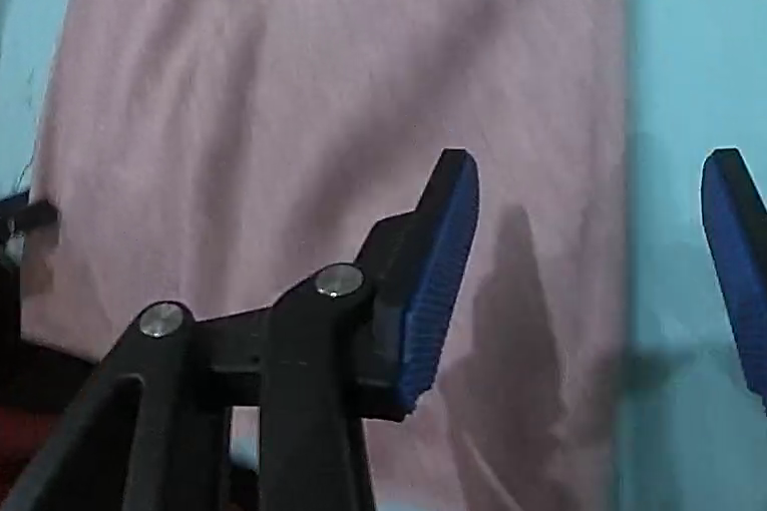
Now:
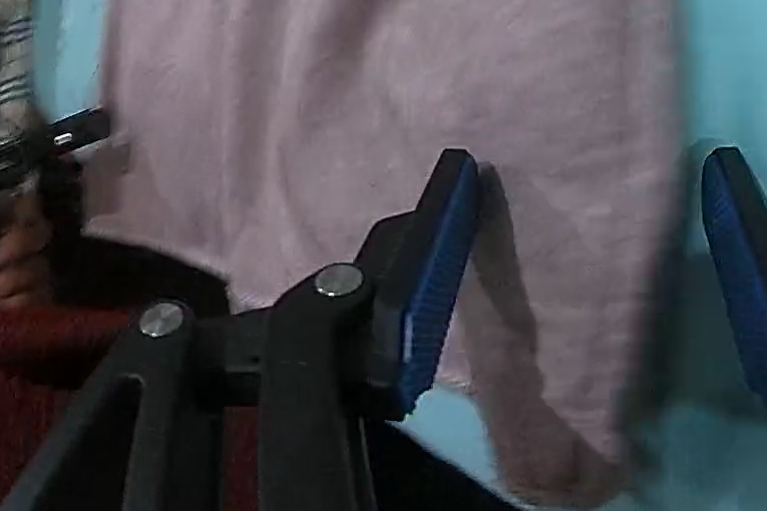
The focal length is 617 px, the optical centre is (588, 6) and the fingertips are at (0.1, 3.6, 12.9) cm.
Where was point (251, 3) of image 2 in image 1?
[205, 147]
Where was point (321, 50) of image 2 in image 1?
[285, 216]
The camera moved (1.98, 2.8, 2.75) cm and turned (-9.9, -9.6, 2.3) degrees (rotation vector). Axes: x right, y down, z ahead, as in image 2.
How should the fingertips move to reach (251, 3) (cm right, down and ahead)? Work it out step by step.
In image 1: (205, 147)
Lens distortion: too large to triangulate
Estimated depth ≈ 23.2 cm
Right of the camera ≈ -14.2 cm
Down from the camera ≈ -0.1 cm
Offset = (right, down, depth) − fingertips = (-14.2, -0.1, 23.2) − (0.1, 3.6, 12.9) = (-14.3, -3.7, 10.3) cm
Would the fingertips close on that exact spot? no
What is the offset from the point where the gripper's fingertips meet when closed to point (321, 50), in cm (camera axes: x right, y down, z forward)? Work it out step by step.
In image 1: (285, 216)
Lens distortion: too large to triangulate
Estimated depth ≈ 19.3 cm
Right of the camera ≈ -9.0 cm
Down from the camera ≈ 1.5 cm
Offset = (right, down, depth) − fingertips = (-9.0, 1.5, 19.3) − (0.1, 3.6, 12.9) = (-9.1, -2.1, 6.4) cm
Would the fingertips close on that exact spot? no
